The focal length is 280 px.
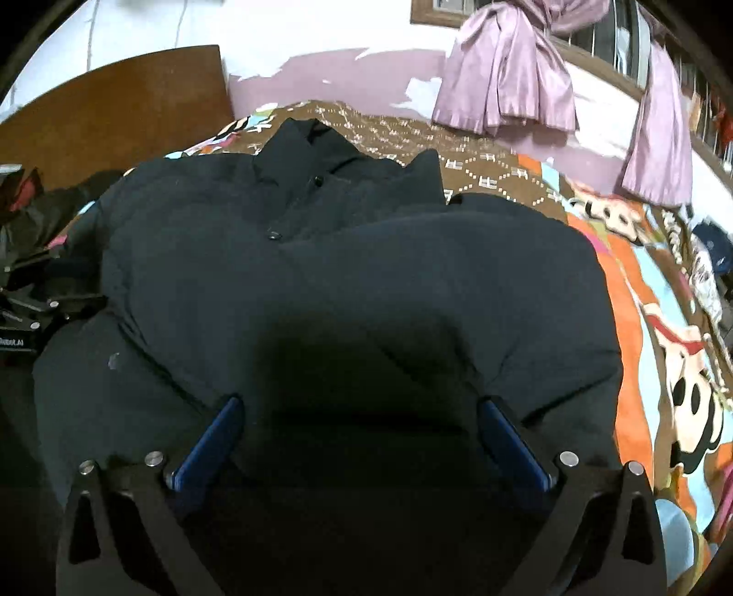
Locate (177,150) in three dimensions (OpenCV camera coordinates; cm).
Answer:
(-75.5, -69.6, 81.9)

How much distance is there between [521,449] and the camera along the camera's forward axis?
0.226 feet

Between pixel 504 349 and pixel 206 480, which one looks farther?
pixel 504 349

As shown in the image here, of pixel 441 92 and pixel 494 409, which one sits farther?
pixel 441 92

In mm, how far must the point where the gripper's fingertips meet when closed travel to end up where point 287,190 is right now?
240

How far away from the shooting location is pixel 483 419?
0.315 ft

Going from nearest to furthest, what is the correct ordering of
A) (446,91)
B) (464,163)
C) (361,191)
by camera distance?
(361,191)
(464,163)
(446,91)

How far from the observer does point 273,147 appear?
0.894 ft

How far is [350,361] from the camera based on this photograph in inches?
4.40

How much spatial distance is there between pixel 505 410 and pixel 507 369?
0.113ft

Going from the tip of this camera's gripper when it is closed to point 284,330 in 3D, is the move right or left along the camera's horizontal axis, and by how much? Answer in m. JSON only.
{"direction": "left", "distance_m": 0.034}

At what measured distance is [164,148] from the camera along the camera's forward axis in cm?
75.4

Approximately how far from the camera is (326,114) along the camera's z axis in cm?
64.2

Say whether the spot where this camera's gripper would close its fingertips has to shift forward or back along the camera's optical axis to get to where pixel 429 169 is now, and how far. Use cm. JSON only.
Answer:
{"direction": "forward", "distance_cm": 12.4}

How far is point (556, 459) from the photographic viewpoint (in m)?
0.06

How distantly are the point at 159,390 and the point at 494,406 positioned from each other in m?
0.16

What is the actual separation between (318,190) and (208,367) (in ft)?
0.74

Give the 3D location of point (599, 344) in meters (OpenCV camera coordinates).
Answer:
(0.123, 0.013, 0.106)

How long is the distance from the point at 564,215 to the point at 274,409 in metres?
0.39

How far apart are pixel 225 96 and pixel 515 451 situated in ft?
5.02

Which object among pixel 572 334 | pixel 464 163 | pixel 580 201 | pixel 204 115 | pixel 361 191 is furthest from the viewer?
pixel 204 115

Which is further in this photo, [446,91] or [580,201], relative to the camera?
[446,91]

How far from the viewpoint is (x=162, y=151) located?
2.465 ft

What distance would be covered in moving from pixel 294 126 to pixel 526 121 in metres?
0.82

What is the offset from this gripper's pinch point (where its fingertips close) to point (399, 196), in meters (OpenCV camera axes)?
(0.033, -0.145, 0.100)

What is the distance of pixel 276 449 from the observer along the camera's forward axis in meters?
0.10

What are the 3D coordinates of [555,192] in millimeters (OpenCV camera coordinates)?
(288, -189, 313)
